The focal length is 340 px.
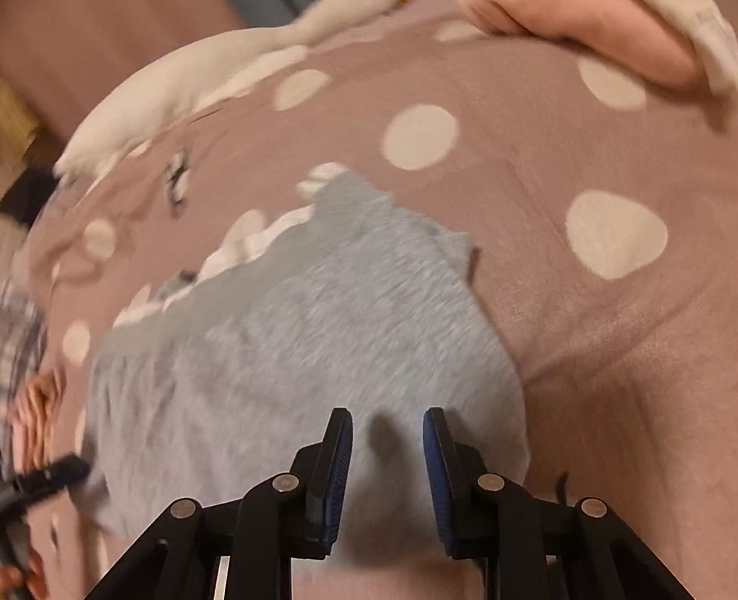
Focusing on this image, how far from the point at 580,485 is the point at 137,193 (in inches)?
24.51

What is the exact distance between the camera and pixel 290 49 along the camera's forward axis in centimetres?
53.4

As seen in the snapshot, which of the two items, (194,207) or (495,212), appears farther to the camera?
(194,207)

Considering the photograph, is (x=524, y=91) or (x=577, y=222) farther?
(x=524, y=91)

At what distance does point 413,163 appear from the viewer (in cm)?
29.0

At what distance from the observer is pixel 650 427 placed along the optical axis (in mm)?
119

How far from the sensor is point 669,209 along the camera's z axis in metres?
0.17

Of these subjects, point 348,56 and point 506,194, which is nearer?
point 506,194

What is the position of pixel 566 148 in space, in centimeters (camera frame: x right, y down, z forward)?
(15.6, -12.7, 23.0)

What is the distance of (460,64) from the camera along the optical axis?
0.29 metres

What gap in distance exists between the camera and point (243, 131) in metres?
0.38

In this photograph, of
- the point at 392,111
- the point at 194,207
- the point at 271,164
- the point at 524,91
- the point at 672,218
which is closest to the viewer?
the point at 672,218

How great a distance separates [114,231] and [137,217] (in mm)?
52

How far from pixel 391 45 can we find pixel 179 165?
1.081 feet

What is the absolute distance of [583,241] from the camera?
189 mm

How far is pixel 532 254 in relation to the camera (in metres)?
0.20

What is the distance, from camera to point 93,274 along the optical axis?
45.8 centimetres

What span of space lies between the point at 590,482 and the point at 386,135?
0.32 metres

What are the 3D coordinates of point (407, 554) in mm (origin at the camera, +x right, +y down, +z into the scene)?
(17, 123, 135)

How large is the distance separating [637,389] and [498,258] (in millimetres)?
118

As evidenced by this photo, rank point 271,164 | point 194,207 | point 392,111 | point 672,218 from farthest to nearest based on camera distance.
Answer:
1. point 194,207
2. point 271,164
3. point 392,111
4. point 672,218

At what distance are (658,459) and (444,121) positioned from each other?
1.002 ft

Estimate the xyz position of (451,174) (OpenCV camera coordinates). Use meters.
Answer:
(0.066, -0.104, 0.268)
